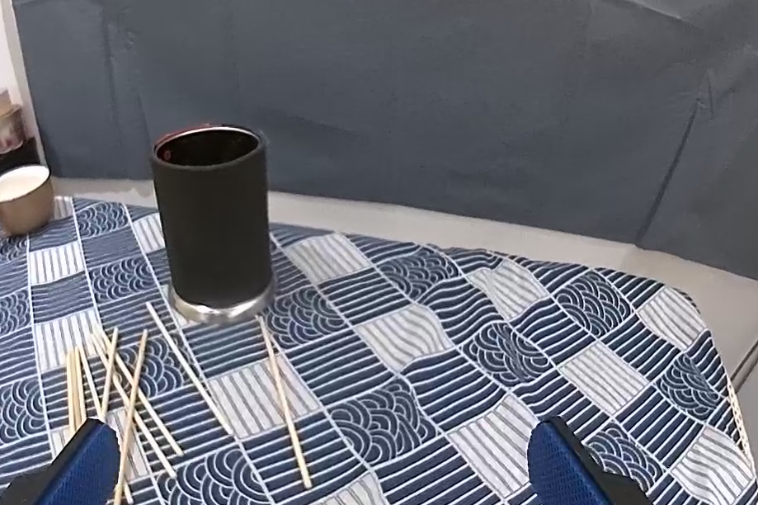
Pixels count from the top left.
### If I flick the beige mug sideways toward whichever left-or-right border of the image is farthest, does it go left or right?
right

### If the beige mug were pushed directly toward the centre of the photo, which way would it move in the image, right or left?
right

